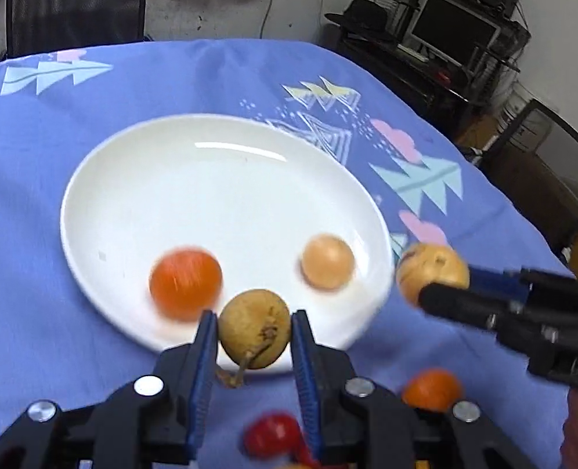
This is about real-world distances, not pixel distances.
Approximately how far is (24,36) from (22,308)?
0.948 meters

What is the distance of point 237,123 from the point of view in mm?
343

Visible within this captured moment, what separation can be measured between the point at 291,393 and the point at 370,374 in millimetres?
64

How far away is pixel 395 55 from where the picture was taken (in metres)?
1.259

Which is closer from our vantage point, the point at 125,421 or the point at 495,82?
the point at 125,421

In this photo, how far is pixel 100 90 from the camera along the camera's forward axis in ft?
1.202

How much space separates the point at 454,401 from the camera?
7.71 inches

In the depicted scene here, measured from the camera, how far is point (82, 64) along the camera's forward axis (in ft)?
1.283

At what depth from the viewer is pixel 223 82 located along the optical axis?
1.511ft

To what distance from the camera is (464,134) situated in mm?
1388

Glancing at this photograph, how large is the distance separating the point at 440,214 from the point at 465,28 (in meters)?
1.494

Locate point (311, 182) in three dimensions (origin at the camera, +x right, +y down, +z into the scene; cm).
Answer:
(2.3, -5.1, 34.5)

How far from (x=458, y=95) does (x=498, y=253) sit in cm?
97.3

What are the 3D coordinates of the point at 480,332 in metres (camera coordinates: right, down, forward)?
(0.183, 0.092, 0.293)

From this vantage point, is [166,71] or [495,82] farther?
[495,82]

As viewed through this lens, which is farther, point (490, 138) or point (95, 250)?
point (490, 138)

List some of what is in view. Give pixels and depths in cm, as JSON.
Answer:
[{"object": "small tan stemmed fruit", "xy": [255, 328], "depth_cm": 10.8}, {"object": "white oval plate", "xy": [224, 185], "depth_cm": 31.7}]

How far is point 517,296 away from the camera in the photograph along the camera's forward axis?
0.569 feet
